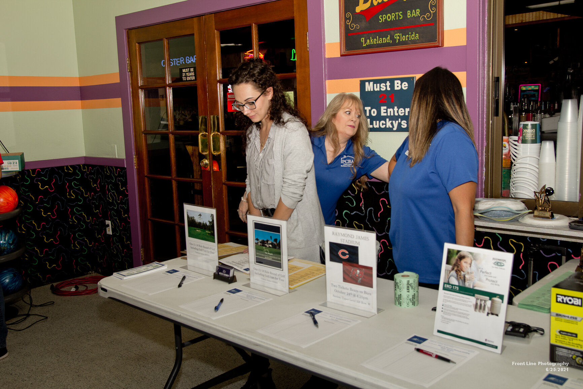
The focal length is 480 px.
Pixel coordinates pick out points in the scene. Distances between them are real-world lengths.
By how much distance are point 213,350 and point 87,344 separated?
97cm

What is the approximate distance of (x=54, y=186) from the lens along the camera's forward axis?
5000 mm

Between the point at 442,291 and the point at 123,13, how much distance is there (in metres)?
4.15

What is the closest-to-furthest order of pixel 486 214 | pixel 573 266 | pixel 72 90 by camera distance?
pixel 573 266, pixel 486 214, pixel 72 90

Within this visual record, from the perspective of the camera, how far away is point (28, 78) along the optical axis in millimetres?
4797

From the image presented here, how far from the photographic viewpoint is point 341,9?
10.1 feet

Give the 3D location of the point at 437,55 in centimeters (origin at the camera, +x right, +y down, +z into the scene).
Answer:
(84, -80, 279)

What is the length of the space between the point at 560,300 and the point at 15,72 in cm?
504

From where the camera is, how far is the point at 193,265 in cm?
240

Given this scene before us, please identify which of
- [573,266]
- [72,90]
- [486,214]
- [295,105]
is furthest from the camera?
[72,90]

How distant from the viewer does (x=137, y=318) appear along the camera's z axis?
4.02 m

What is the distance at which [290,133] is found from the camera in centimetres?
251

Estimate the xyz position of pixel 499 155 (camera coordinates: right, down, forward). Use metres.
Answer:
(1.20, -0.22, 2.79)

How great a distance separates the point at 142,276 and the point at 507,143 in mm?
2133

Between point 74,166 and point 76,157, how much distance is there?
0.11m

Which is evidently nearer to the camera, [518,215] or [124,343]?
[518,215]

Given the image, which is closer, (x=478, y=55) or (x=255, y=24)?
(x=478, y=55)

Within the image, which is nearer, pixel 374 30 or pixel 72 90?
pixel 374 30

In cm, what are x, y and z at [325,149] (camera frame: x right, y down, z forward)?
(20, -27, 284)

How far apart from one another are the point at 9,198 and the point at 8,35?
1.81m

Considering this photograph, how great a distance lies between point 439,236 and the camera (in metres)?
2.04

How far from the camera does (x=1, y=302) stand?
3303mm

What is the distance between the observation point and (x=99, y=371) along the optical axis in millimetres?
3133
